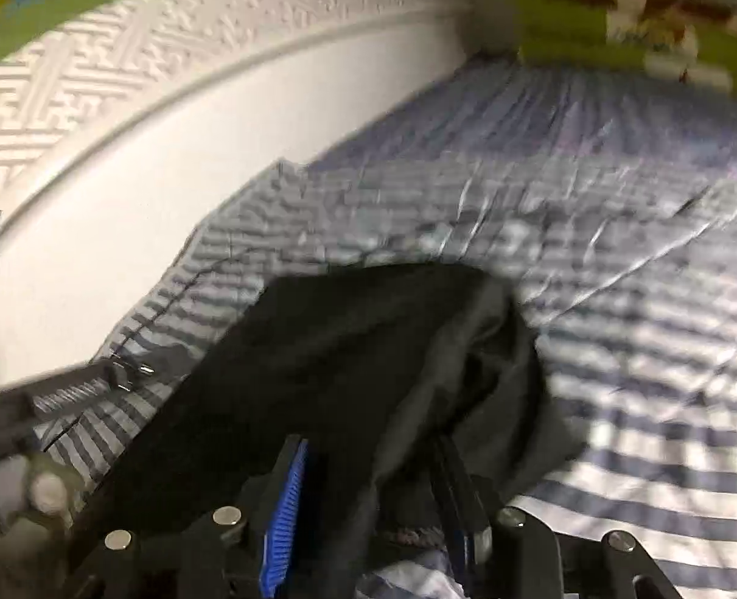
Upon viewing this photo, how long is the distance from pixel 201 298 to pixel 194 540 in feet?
1.227

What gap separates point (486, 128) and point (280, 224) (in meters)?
0.353

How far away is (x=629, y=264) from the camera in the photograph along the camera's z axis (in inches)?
9.00

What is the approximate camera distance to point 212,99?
0.483m

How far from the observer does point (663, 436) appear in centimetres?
13.8

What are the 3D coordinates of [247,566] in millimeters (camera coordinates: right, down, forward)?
(-24, 51, 57)

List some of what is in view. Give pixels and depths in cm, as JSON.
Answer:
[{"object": "striped bed", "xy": [670, 414], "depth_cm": 14.4}]

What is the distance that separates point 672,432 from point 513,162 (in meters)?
0.353

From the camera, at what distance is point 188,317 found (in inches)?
14.93

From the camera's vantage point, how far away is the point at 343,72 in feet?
2.329

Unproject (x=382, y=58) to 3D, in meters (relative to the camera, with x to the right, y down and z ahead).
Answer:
(0.033, -0.606, 0.810)

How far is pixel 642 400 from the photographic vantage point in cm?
15.7

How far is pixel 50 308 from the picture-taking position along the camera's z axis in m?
0.351

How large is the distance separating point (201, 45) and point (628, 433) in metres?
0.639

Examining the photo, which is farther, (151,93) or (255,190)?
(255,190)

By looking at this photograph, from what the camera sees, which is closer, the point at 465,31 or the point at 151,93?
the point at 151,93

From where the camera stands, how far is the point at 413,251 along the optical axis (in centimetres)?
32.3

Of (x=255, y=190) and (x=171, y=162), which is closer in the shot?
(x=171, y=162)
